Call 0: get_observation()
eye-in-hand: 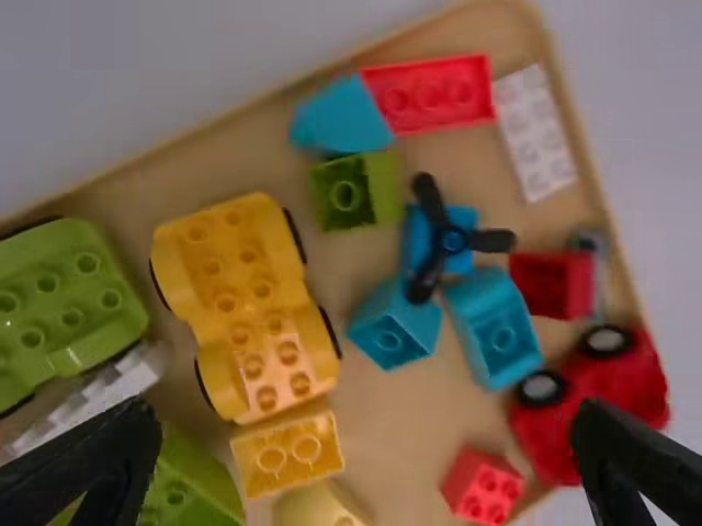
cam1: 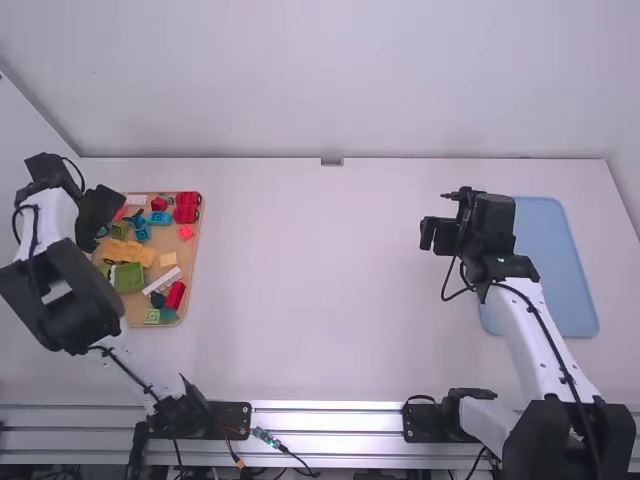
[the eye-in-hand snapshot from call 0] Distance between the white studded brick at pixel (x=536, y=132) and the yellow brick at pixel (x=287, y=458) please about 206mm
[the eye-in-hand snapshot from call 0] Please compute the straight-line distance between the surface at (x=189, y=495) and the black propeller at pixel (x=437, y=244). about 155mm
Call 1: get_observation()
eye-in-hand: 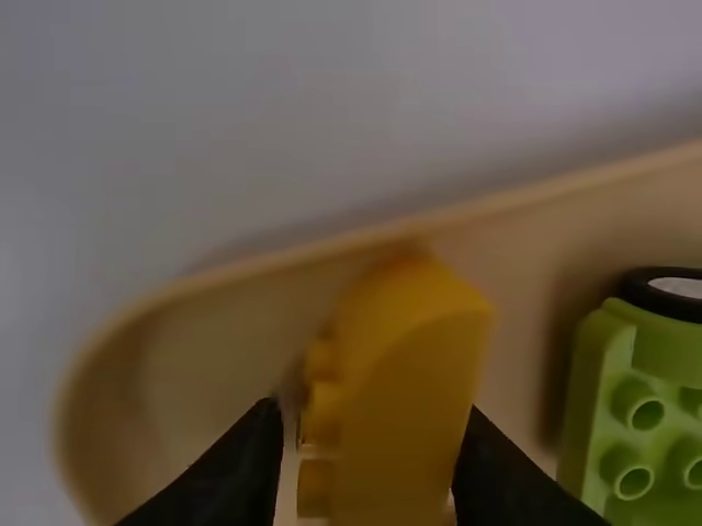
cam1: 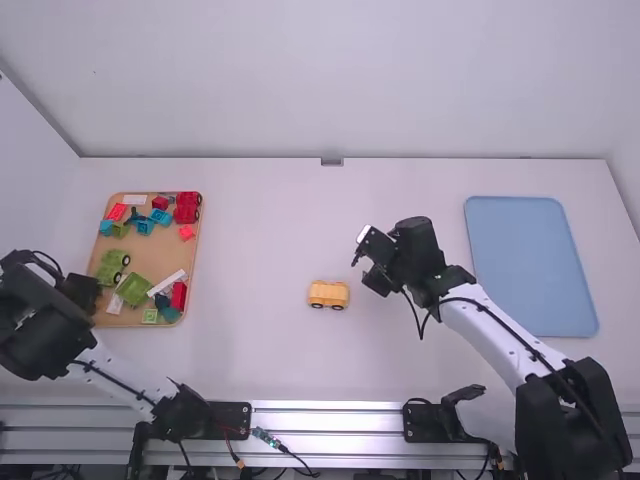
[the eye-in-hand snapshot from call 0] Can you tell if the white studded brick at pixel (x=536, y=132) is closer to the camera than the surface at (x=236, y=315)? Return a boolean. false
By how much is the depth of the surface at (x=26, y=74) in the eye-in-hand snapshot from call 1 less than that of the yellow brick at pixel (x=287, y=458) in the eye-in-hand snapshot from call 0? 125mm
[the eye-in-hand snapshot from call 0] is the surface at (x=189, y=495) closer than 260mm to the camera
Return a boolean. true
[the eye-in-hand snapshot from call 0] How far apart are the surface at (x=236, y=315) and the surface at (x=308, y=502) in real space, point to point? about 109mm
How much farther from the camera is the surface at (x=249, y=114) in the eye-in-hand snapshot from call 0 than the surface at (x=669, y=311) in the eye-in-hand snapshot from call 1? 111mm
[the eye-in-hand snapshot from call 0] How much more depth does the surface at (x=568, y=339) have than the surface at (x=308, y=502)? about 35mm
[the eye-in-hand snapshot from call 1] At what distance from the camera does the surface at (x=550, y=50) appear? about 87mm
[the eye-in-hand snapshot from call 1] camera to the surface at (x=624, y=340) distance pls about 85mm
